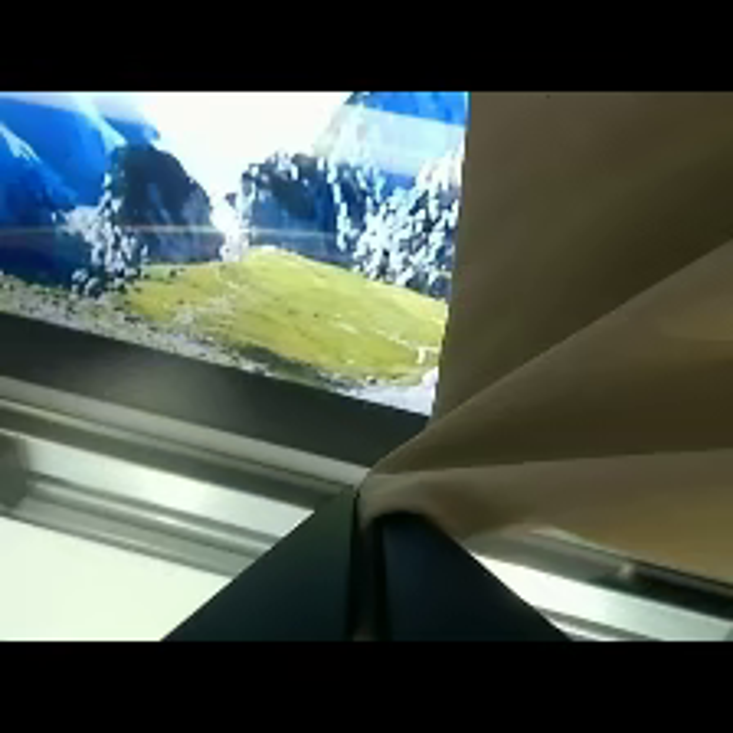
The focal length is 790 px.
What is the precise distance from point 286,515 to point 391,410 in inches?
3.38

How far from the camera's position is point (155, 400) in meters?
0.352

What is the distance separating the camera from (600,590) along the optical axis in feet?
1.151

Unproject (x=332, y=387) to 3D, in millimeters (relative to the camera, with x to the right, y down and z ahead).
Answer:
(-4, 3, 322)

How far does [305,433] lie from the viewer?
340 millimetres

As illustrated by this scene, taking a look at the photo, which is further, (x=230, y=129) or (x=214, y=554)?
(x=214, y=554)

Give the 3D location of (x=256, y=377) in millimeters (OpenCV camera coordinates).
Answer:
(-36, -2, 329)

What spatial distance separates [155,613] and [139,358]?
18.3 centimetres

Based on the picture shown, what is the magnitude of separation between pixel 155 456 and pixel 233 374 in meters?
0.071

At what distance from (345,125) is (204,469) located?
18.3cm

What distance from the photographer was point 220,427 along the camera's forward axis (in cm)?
35.1

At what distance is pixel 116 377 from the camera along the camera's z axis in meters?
0.351

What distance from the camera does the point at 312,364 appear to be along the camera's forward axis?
0.317 m

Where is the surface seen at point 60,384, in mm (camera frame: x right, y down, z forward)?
(-130, 1, 363)

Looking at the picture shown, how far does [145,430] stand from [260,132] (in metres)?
0.162

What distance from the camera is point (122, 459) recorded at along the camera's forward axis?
1.251 feet

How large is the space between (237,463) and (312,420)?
49mm

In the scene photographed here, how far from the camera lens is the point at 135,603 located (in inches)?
17.77

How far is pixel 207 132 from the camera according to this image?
0.265 meters

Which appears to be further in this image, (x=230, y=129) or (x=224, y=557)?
(x=224, y=557)

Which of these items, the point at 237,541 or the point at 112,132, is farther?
the point at 237,541
